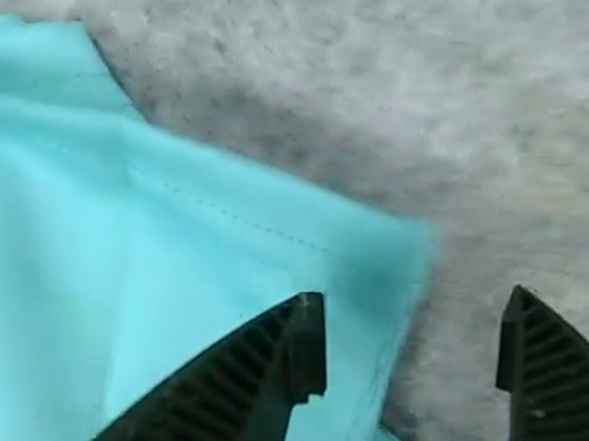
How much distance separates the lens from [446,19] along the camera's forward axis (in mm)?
128

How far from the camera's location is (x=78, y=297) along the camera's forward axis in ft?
0.49

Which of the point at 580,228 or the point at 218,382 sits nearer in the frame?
the point at 218,382

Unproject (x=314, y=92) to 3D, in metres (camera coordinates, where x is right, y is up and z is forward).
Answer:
(0.004, 0.025, 0.134)

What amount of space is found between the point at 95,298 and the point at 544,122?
9.9 centimetres

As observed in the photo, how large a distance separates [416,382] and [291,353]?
0.05m

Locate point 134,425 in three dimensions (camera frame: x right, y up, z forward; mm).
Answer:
(-21, -27, 96)

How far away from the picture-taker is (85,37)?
131 mm

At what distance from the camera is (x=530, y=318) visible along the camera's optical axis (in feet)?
0.37

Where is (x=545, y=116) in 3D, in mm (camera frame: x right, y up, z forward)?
(50, 21, 135)

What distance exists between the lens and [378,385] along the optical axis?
15.2cm

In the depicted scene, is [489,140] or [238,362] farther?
[489,140]

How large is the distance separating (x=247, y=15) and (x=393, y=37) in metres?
0.03

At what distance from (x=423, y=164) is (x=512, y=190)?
0.02 metres

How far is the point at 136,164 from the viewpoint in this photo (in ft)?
0.45

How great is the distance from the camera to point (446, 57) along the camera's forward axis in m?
0.13

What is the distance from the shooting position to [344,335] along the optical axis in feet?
0.48

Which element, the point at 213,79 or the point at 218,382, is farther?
the point at 213,79

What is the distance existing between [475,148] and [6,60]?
0.09m

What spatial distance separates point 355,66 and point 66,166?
0.193 ft

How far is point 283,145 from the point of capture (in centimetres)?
13.8
